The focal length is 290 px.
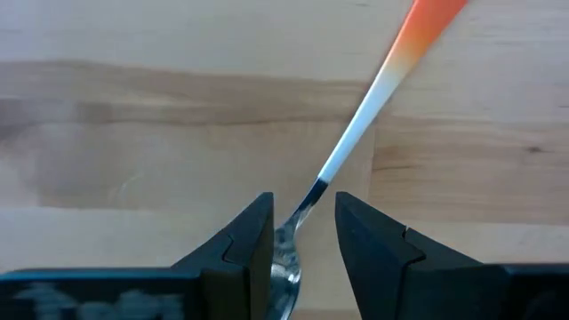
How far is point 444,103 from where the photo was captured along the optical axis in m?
0.116

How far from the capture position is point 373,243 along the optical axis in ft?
0.240

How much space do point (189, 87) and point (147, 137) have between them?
0.027 meters

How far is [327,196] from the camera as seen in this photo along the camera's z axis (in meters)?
0.123

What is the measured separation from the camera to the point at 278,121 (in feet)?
0.386

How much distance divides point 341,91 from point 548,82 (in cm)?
8.2

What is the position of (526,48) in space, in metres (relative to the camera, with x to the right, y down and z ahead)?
(0.095, -0.043, 0.112)

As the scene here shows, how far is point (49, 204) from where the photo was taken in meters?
0.124

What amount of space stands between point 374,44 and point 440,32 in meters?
0.026

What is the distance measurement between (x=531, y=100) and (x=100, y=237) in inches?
7.51

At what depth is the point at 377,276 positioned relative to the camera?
0.239ft

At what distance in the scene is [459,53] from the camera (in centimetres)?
11.3

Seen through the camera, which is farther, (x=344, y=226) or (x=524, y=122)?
(x=524, y=122)

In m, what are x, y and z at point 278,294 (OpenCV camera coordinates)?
(-0.002, 0.060, 0.127)

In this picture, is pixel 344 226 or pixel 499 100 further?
pixel 499 100

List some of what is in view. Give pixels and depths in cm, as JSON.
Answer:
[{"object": "white-to-orange handle", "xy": [382, 84], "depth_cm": 11.4}]

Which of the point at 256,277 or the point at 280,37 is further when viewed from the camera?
the point at 280,37

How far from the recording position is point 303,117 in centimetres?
11.7
